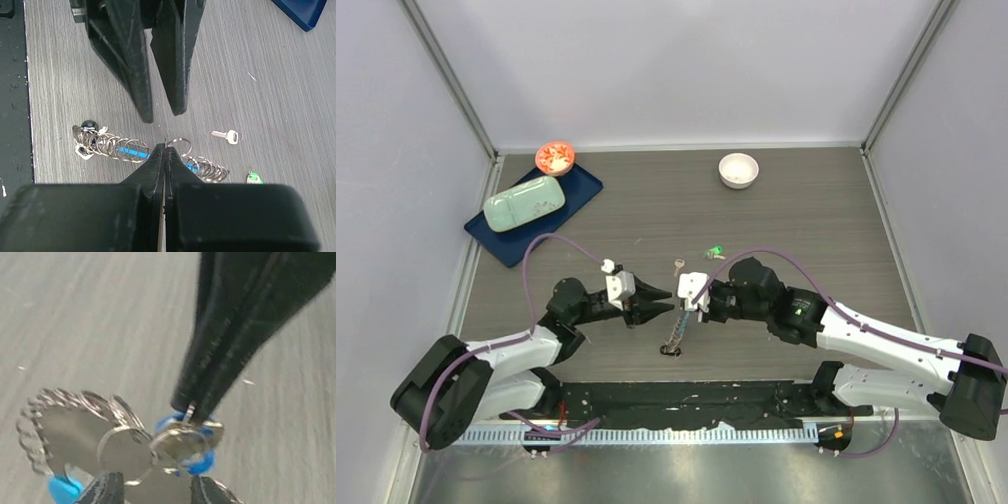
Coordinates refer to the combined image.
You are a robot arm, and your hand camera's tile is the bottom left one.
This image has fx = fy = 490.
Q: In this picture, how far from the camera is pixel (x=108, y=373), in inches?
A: 16.2in
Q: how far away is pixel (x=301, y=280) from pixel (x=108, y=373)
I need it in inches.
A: 11.6in
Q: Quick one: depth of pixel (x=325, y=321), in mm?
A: 472mm
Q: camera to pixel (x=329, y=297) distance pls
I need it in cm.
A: 50.2cm
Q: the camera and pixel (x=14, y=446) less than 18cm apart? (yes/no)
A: no
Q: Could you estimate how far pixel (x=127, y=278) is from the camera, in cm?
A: 52.3cm
